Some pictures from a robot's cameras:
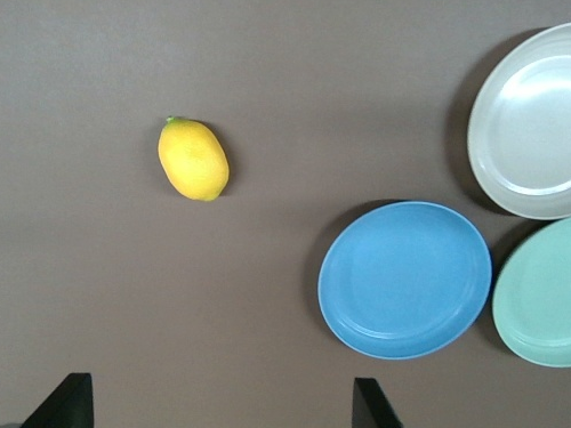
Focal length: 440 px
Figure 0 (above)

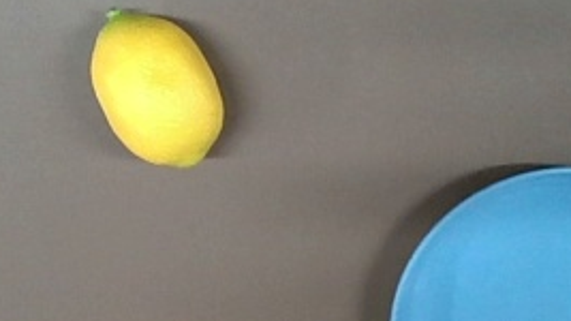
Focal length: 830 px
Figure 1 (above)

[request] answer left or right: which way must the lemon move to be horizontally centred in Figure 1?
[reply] Right.
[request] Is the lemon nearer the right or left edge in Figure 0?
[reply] Left.
